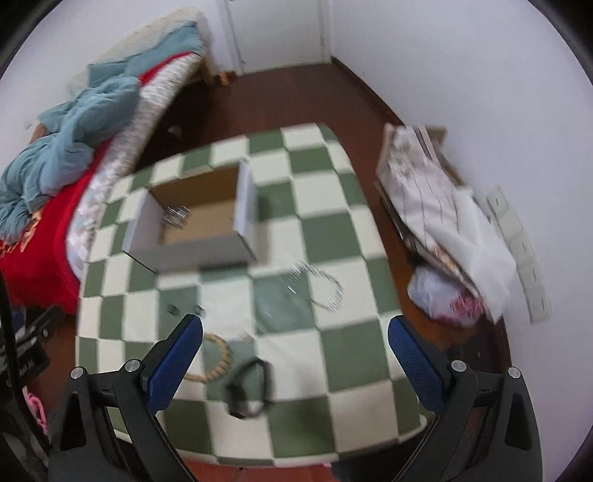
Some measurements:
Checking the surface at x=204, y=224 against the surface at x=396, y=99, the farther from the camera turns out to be the surface at x=396, y=99.
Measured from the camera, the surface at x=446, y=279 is 22.1 in away.
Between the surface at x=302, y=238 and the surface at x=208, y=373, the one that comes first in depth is the surface at x=208, y=373.
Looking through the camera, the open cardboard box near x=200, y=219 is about 13.7 in away.
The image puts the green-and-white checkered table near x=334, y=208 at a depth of 13.2 in.
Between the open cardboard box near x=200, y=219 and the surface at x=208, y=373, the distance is 9.3 in.
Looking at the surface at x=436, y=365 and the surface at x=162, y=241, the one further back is the surface at x=162, y=241.
